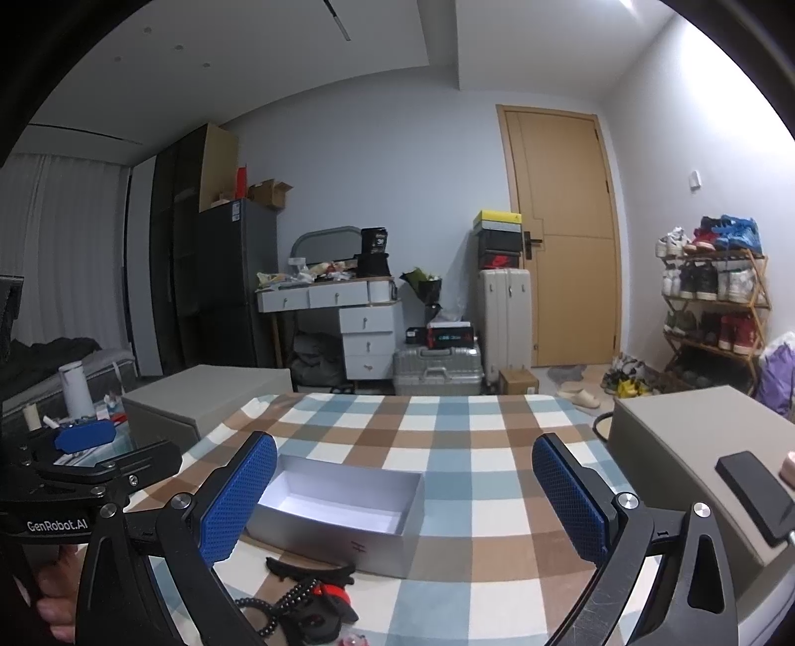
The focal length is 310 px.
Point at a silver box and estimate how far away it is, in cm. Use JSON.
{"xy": [453, 371], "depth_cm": 159.1}
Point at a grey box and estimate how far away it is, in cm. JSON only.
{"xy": [329, 512], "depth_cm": 32.1}
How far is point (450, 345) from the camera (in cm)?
159.1
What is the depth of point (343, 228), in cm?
214.0
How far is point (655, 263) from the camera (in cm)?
155.2
